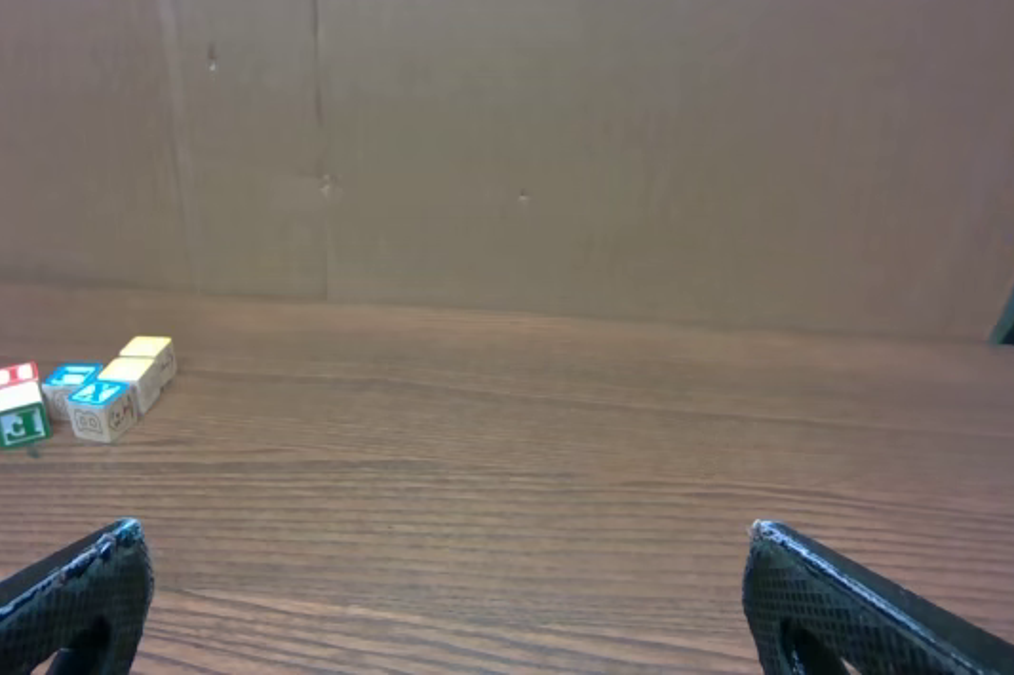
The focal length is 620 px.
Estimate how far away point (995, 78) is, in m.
0.50
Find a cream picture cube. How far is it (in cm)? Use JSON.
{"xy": [134, 369], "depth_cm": 44.2}
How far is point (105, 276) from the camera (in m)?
0.66
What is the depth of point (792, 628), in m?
0.08
